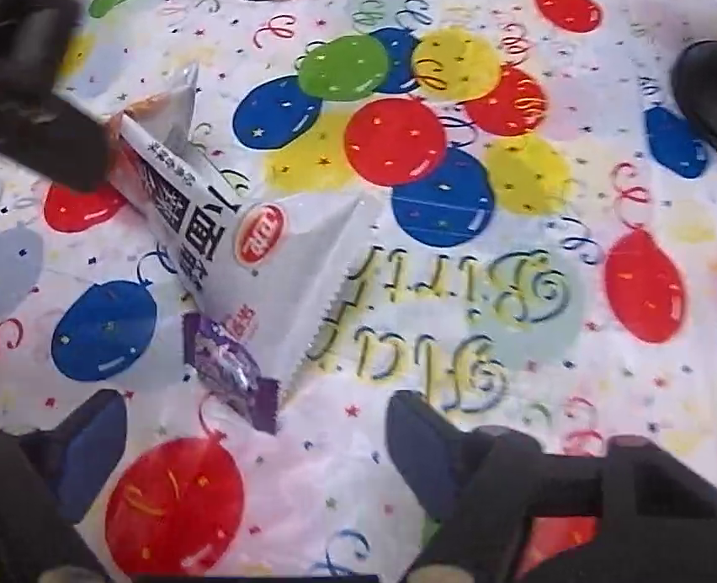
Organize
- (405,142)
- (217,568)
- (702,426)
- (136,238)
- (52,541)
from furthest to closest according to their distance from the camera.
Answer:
(405,142) → (136,238) → (702,426) → (217,568) → (52,541)

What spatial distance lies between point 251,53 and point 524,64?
139mm

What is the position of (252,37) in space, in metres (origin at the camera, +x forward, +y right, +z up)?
(0.306, -0.053, 0.132)

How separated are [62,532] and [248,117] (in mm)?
237

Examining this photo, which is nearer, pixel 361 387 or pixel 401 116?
pixel 361 387

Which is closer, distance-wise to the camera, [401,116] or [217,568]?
[217,568]

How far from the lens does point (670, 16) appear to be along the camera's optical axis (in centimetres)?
32.1

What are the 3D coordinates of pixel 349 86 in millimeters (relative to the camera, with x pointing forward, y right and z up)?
(281, -3, 95)

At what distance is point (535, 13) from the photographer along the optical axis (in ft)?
1.040

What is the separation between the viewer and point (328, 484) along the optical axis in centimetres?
19.0

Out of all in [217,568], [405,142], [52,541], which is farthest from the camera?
[405,142]

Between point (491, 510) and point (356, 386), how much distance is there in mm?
134

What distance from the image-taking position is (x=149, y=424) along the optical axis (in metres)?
0.200

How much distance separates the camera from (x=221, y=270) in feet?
0.628

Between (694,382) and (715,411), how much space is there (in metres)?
0.014

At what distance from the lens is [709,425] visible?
0.647ft

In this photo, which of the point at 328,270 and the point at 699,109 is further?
the point at 699,109

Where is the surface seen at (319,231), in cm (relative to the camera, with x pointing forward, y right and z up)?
(19.2, -1.2, 1.8)

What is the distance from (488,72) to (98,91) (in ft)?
0.642

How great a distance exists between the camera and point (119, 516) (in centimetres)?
18.3

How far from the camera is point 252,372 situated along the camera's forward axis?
0.186 meters

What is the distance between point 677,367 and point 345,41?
8.56 inches

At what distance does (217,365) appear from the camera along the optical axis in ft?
0.623
